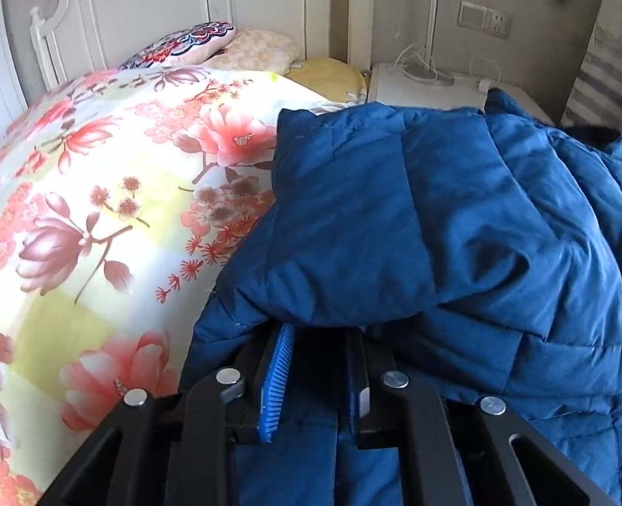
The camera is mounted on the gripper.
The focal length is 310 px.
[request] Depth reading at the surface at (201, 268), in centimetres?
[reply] 16.9 centimetres.
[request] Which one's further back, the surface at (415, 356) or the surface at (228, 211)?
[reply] The surface at (228, 211).
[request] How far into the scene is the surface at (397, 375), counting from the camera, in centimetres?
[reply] 7.7 centimetres.
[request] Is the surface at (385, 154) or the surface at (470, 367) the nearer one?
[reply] The surface at (470, 367).
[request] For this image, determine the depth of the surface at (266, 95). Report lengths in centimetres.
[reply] 28.4 centimetres.
